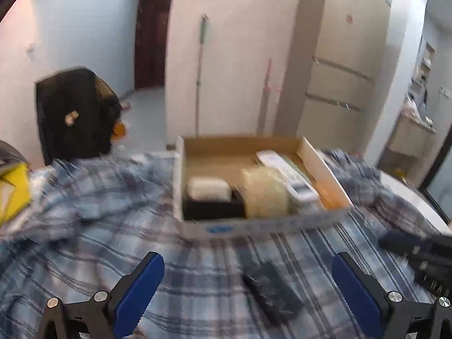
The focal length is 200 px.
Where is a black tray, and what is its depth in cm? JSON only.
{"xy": [213, 210], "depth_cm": 22.0}
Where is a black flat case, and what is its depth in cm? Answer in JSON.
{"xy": [273, 289], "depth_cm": 18.2}
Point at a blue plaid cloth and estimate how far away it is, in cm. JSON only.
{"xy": [84, 235], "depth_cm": 19.0}
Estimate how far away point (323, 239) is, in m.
0.262
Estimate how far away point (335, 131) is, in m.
1.300
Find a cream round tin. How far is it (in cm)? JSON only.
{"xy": [264, 196], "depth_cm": 22.0}
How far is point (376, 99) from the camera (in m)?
1.309
